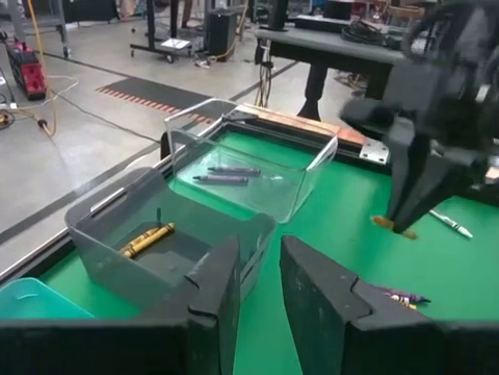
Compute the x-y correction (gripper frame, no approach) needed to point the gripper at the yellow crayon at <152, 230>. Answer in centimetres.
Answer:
11.3 left; 14.3 down
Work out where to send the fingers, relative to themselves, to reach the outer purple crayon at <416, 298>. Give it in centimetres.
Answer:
20.5 right; 19.5 down; 22.7 forward
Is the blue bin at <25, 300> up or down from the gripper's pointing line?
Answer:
down
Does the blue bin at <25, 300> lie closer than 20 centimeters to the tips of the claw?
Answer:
no
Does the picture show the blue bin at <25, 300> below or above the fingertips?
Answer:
below
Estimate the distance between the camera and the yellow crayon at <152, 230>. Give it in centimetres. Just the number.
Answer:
43.8
